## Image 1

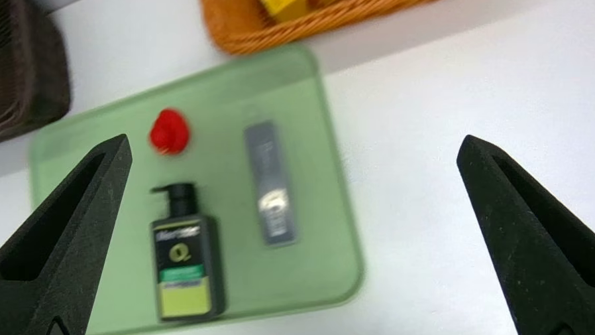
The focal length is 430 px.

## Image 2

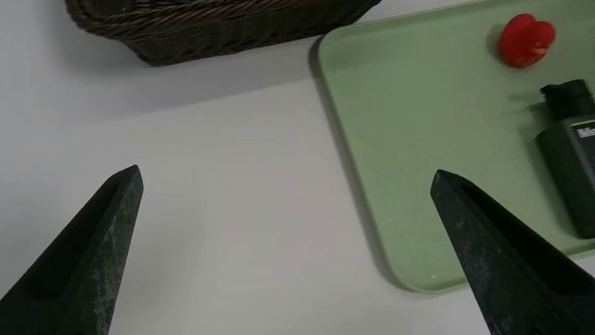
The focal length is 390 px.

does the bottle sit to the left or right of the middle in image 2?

right

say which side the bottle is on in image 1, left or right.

left

